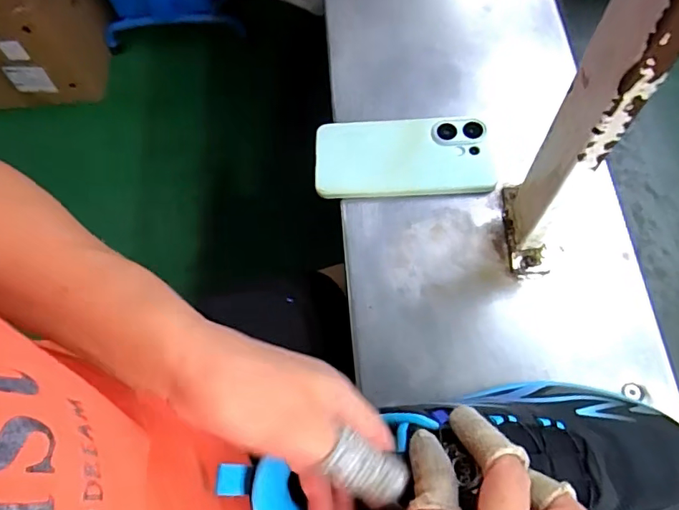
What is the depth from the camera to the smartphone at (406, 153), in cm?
47.3
